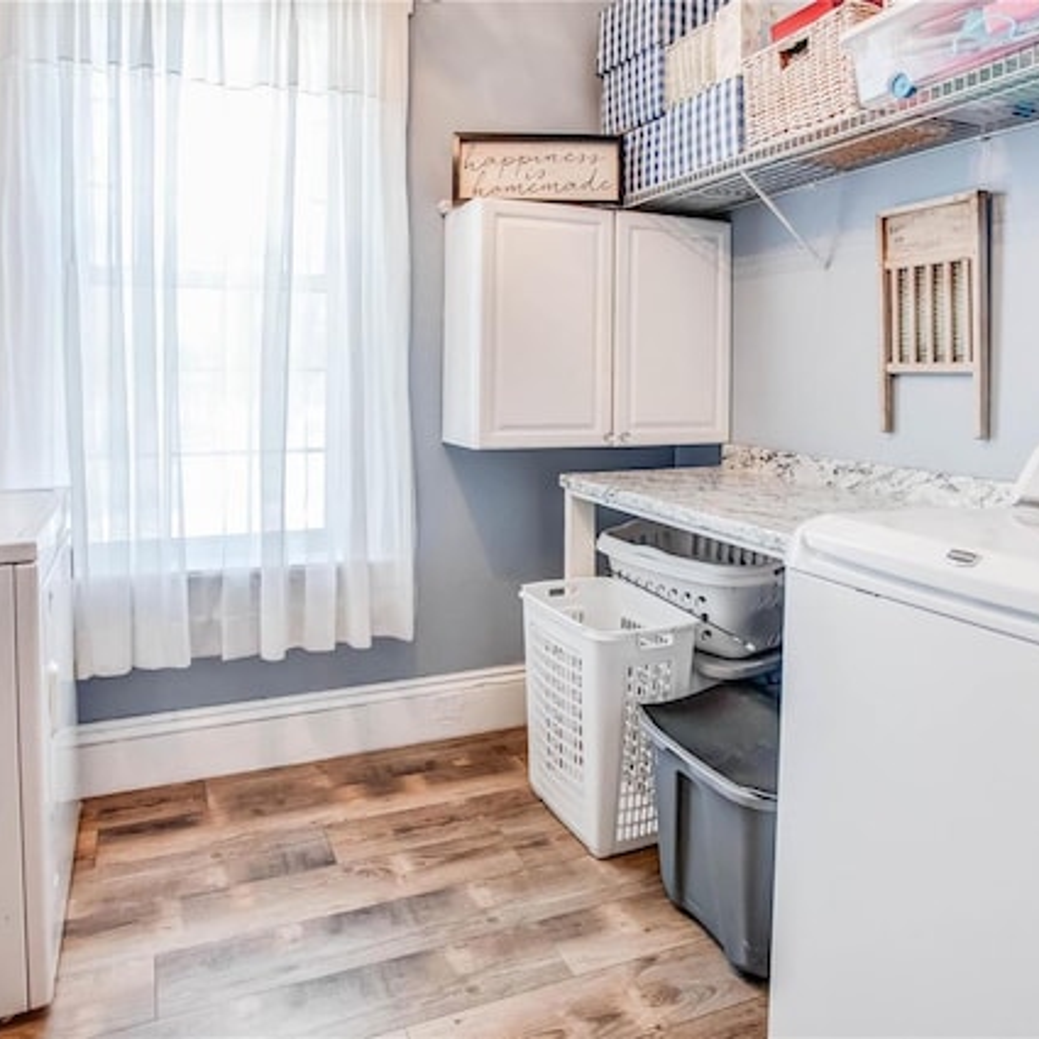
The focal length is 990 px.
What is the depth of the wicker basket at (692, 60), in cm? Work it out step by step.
Endpoints: (710, 22), (666, 108)
Actual size ≈ 26.0 cm
Size in the image = √((710 - 666)² + (108 - 22)²) = 97 px
Distance from the camera = focal length × actual size / size in the image = 990 × 26.0 / 97 = 265.4 cm
